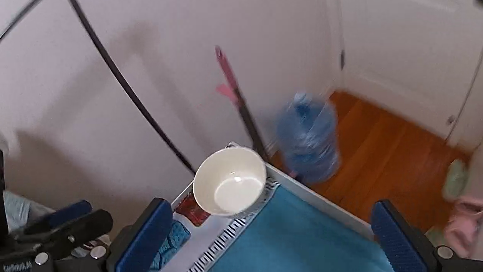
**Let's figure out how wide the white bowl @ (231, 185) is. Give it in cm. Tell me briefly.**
I'd estimate 11.6 cm.

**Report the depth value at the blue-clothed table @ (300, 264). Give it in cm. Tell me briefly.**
Looks like 27.9 cm.

